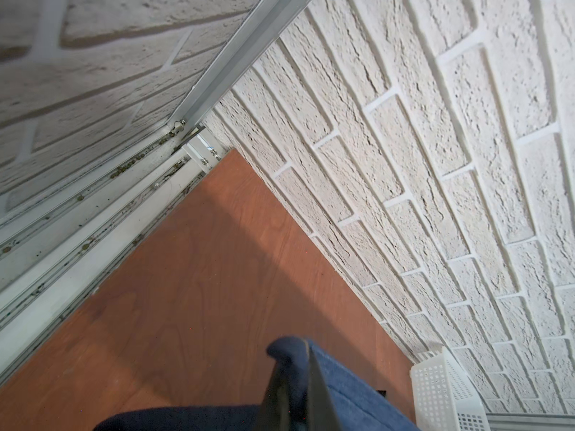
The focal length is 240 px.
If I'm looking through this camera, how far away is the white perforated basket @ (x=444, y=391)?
22.1 in
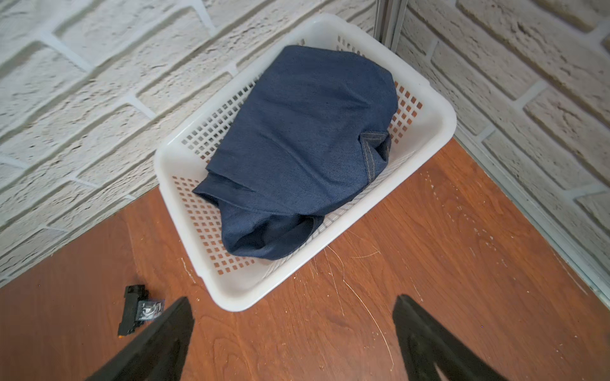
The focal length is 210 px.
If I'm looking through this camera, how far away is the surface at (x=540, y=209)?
12.8 in
